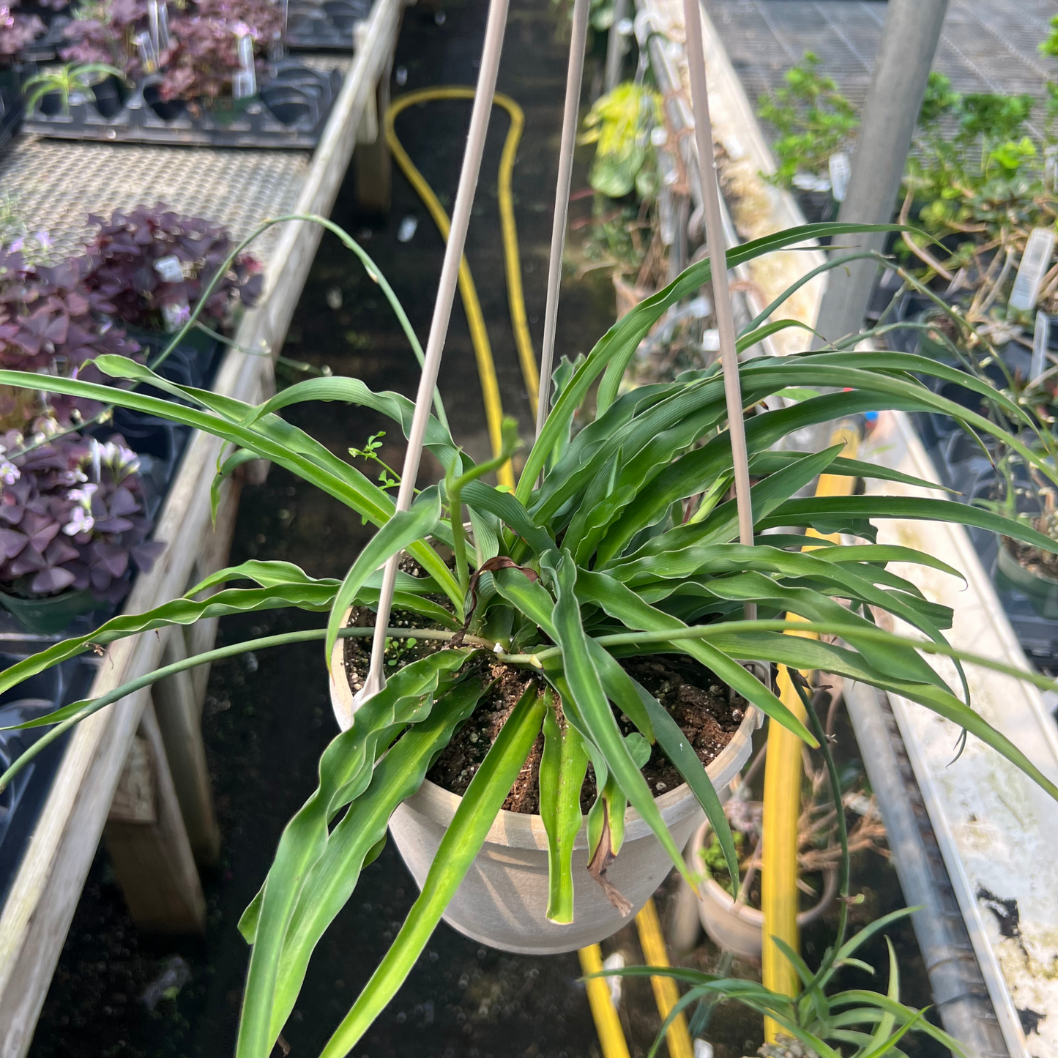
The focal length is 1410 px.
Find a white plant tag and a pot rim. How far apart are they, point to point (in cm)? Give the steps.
White plant tag: pixel (1032, 269), depth ≈ 127.5 cm
Pot rim: pixel (527, 822), depth ≈ 74.9 cm
Difference in the image plane ≈ 60.0 cm
Depth difference = 127.5 − 74.9 = 52.6 cm
Distance = √(difference in the image plane² + depth difference²) = √(60.0² + 52.6²) = 79.8 cm
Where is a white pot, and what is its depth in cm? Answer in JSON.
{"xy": [522, 853], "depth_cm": 75.9}
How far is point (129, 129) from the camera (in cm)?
153.3
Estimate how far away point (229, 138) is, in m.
1.534
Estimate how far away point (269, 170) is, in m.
1.491
